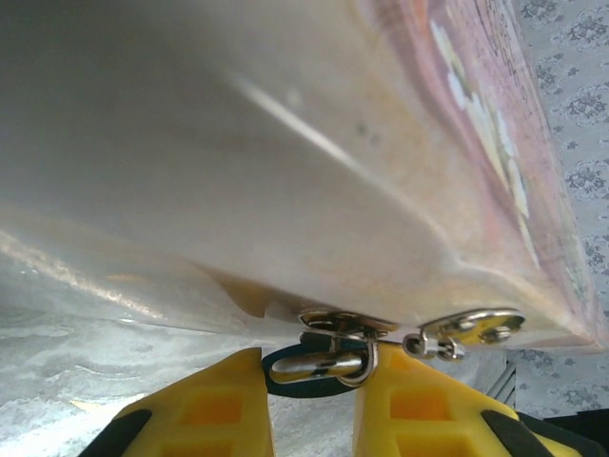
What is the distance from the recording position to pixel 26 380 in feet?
0.37

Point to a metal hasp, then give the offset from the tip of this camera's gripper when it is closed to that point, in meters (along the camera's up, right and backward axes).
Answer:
[347,324], offset (0.013, 0.008, 0.010)

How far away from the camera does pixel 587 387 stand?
560mm

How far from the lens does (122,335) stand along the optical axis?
0.14m

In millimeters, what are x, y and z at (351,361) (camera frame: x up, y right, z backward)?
(-27, 10, -76)

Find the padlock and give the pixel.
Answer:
[306, 378]

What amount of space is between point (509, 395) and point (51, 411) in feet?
2.14

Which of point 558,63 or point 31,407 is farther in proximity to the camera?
point 558,63

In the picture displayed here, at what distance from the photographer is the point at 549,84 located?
1.930ft

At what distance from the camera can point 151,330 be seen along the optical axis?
0.14 meters

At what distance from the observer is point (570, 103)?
0.57m

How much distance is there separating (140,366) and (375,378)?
10.4cm

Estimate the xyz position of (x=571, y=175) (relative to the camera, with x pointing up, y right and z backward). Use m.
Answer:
(0.082, 0.415, -0.569)

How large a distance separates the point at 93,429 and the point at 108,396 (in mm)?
11

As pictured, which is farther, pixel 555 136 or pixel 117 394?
pixel 555 136

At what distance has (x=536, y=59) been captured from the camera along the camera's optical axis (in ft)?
1.97

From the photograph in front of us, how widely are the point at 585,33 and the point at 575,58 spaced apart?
0.04 meters

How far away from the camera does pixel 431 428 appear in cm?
5.8

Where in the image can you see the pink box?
(314, 162)

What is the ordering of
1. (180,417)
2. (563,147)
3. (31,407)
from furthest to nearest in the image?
(563,147) > (31,407) > (180,417)
